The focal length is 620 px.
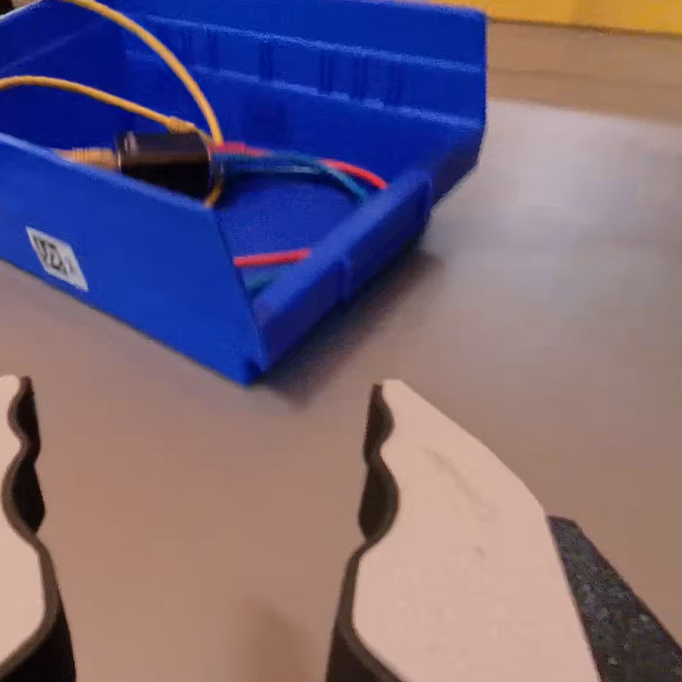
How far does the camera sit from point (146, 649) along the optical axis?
20.2 cm

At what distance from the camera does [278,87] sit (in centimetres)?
43.1

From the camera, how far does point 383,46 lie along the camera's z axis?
39.0cm

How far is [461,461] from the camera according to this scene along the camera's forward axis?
0.104m

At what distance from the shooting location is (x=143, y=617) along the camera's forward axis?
0.211 m

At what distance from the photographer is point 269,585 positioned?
0.226 metres

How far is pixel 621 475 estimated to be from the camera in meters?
0.276

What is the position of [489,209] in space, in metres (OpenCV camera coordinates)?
(0.081, -0.074, 0.421)

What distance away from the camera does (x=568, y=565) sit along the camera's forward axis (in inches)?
3.34

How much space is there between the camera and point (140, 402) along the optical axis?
0.293 meters
